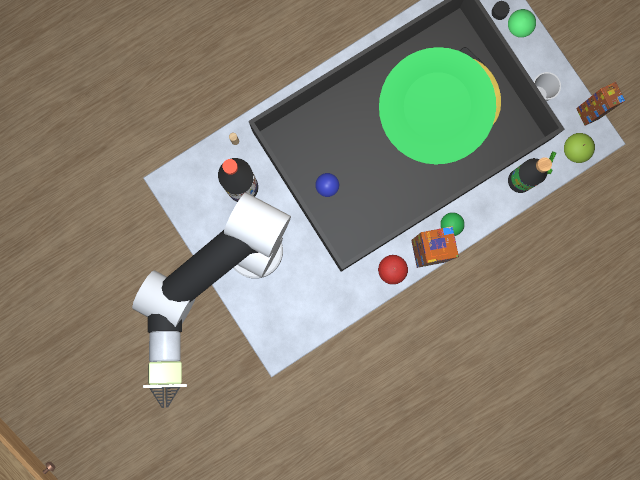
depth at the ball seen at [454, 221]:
6.7 feet.
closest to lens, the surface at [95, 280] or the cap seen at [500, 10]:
The cap seen at [500, 10].
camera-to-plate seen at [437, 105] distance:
6.7 feet.
